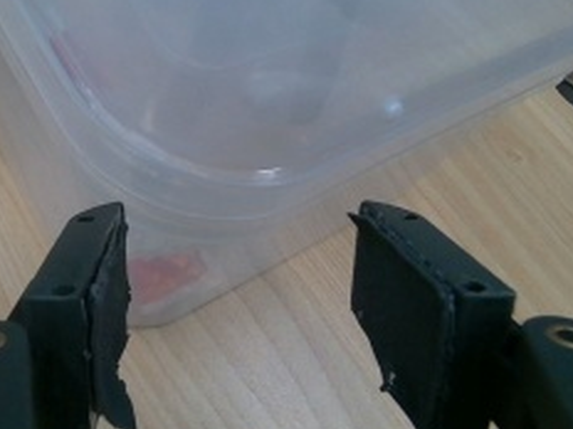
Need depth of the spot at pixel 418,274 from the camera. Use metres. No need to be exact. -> about 0.08 metres
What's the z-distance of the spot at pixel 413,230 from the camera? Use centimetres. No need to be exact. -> about 9 centimetres
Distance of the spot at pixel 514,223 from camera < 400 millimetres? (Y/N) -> Y
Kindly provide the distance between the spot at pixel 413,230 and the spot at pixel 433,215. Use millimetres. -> about 179 millimetres
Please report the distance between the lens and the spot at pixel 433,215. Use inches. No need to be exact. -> about 11 inches
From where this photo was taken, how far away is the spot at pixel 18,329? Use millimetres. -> about 63 millimetres
